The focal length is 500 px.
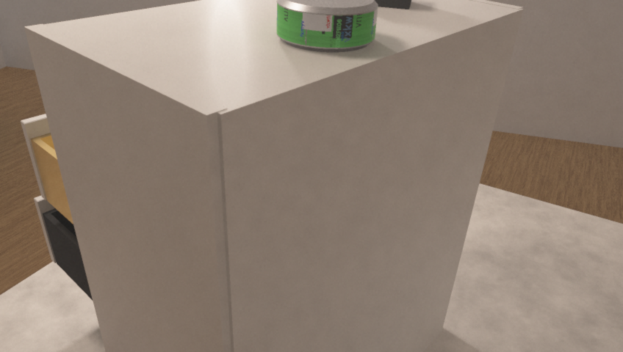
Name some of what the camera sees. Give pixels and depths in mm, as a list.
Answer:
- can [327,24]: 386 mm

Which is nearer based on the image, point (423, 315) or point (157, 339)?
point (157, 339)

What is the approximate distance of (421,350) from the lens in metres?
0.80

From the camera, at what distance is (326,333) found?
1.670 feet

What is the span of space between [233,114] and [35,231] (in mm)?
2570

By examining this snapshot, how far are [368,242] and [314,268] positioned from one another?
0.09m

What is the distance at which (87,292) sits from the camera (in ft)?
2.25

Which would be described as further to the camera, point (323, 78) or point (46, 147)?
point (46, 147)

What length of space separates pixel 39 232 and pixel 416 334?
2.28 metres

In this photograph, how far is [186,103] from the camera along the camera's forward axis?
0.30 m

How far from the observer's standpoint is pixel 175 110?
1.007ft

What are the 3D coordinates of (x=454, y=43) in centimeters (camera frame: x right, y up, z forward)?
(13.7, 12.8, 47.9)

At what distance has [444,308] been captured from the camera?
0.81m

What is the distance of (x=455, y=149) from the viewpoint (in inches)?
23.01

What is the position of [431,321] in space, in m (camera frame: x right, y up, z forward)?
(0.189, -0.229, 0.784)

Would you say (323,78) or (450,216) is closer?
(323,78)

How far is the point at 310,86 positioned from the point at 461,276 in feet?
2.45

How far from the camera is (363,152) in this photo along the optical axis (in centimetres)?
42.8
